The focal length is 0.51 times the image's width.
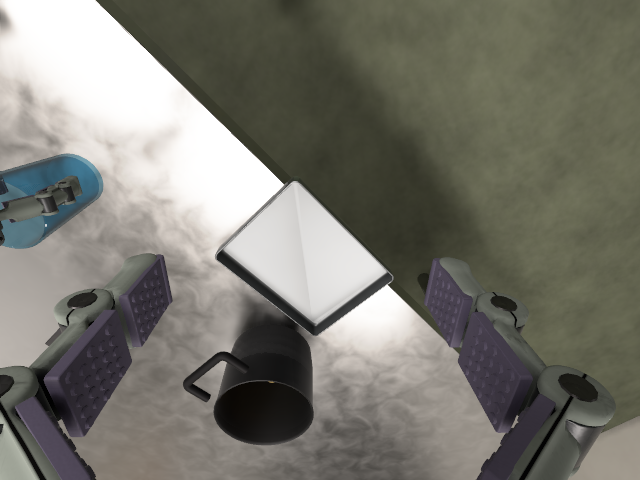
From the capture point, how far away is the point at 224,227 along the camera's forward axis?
2.086 feet

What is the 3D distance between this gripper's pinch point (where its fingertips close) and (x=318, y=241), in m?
0.513

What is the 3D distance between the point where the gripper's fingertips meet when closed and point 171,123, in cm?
51.5

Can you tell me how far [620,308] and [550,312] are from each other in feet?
1.297

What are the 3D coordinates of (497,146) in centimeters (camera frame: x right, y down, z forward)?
(76.8, -40.5, 144.9)

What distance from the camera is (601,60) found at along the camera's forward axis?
130.9cm

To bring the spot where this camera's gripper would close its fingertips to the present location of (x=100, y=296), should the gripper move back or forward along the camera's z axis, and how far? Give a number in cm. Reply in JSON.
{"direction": "back", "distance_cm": 3.5}

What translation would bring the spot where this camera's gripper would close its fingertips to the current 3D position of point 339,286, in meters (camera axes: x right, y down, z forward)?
(0.049, 0.082, 0.563)

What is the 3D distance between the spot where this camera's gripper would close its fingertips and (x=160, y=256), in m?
0.055

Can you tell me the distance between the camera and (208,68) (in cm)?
128.2

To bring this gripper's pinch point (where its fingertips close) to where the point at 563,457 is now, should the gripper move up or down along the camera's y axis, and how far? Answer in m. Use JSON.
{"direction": "down", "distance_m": 0.031}

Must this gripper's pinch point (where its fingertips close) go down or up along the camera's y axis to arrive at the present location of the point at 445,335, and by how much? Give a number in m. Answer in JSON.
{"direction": "down", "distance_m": 0.019}

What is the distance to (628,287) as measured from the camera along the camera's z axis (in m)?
1.818

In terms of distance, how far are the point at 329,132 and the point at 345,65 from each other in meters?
0.256

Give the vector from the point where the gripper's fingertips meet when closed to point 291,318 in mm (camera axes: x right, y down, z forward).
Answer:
(-51, 147, 557)

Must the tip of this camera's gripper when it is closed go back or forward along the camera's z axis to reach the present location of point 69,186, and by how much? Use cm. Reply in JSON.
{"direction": "forward", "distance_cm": 24.7}

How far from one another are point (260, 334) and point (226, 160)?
0.368 metres

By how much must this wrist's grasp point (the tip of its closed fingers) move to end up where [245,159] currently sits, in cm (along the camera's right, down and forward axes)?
(-12.1, -15.5, 44.0)

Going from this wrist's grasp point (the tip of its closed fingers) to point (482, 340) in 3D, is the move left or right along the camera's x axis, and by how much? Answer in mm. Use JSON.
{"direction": "right", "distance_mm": 56}

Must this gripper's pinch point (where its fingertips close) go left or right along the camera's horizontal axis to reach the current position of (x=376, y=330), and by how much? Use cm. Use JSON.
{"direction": "right", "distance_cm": 13.7}
